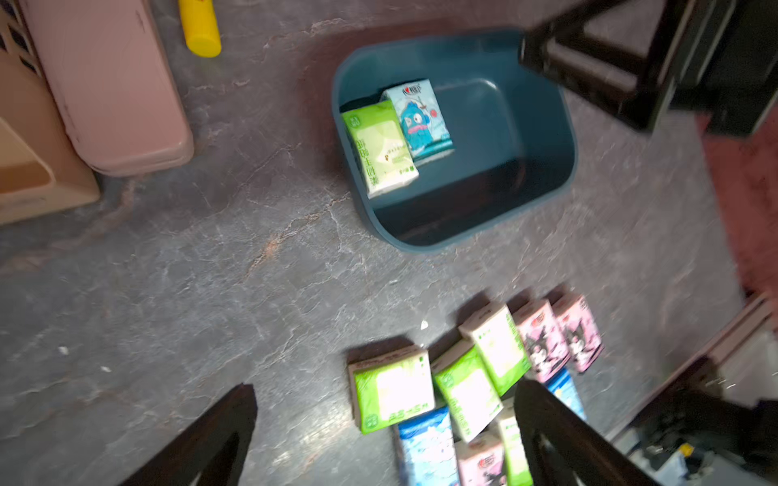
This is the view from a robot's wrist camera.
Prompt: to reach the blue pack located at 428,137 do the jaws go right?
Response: Yes

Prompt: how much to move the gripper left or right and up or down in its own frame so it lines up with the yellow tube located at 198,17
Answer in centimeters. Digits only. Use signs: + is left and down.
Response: [+15.0, -13.9]

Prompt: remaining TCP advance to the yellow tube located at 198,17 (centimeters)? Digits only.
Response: 20.8

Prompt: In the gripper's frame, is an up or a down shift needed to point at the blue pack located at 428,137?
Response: up

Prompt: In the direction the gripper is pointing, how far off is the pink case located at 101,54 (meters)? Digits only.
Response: 0.165

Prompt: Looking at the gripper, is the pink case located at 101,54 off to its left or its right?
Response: left

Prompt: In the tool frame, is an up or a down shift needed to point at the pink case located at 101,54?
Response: up

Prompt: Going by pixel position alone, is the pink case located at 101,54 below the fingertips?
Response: No

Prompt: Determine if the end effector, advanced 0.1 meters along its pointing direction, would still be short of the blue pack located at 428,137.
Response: Yes

